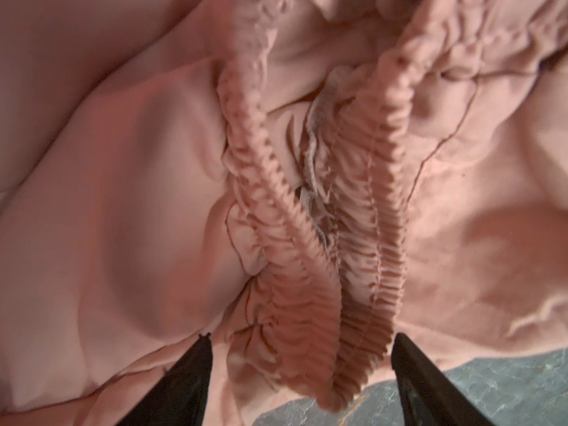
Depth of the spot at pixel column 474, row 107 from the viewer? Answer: Somewhere near 2.7 inches.
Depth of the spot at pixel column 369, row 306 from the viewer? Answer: Somewhere near 4.2 inches.
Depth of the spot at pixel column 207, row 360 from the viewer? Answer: Somewhere near 3.7 inches.
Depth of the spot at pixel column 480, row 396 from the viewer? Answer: Somewhere near 6.5 inches.
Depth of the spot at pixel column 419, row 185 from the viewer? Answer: Somewhere near 3.6 inches.
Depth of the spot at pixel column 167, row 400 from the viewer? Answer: Somewhere near 2.7 inches.
